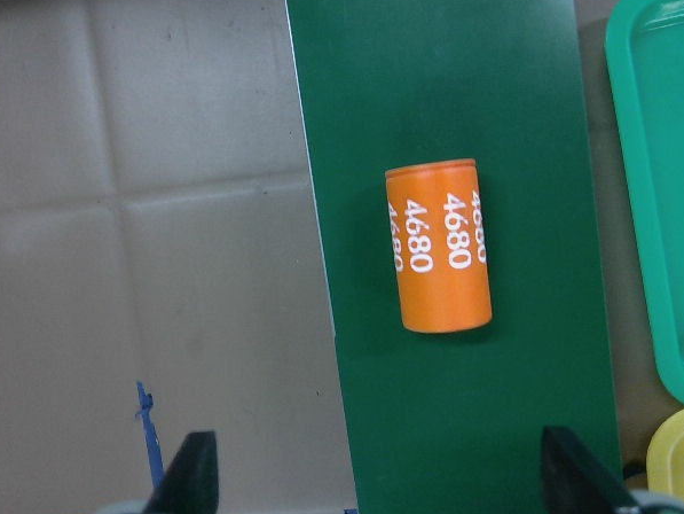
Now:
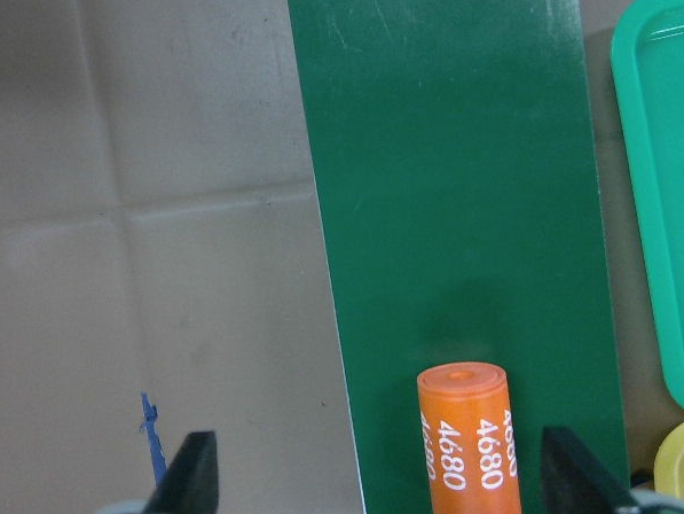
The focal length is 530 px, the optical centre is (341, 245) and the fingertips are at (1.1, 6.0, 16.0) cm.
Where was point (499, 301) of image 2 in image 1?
[495, 294]
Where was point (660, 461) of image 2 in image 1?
[653, 452]
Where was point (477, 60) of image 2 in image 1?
[471, 47]
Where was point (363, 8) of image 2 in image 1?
out of view
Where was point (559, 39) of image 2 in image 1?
[553, 30]
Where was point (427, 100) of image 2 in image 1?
[422, 87]
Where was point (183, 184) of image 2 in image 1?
[180, 172]
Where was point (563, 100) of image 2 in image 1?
[556, 90]
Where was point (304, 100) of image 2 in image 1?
[300, 88]
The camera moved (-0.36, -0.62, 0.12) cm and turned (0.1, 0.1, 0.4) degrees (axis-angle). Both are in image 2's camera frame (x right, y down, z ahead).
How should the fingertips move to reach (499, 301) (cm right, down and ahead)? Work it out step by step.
Same point in image 1: (495, 294)
Lens distortion: small
Corrected for the turn = (495, 294) rotated by (-0.1, -0.1, -0.4) degrees = (494, 294)
Shift in y = 294 - 301 = -7 px, too small to triangulate
Depth ≈ 28.7 cm
Right of the camera = (x - centre x) × depth / focal length = (499 - 341) × 28.7 / 530 = 8.6 cm
Down from the camera = (y - centre y) × depth / focal length = (301 - 245) × 28.7 / 530 = 3.0 cm
From the fingertips = (right, down, depth) - fingertips = (8.6, 3.0, 28.7) - (1.1, 6.0, 16.0) = (7.5, -3.0, 12.7) cm
Is that point where the fingertips would close? no
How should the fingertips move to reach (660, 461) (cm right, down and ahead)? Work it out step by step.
Same point in image 1: (653, 452)
Lens distortion: small, but the shift is too small to rely on once the turn is undone
Depth ≈ 32.4 cm
Right of the camera = (x - centre x) × depth / focal length = (660 - 341) × 32.4 / 530 = 19.5 cm
Down from the camera = (y - centre y) × depth / focal length = (461 - 245) × 32.4 / 530 = 13.2 cm
From the fingertips = (right, down, depth) - fingertips = (19.5, 13.2, 32.4) - (1.1, 6.0, 16.0) = (18.4, 7.2, 16.4) cm
Is that point where the fingertips would close? no
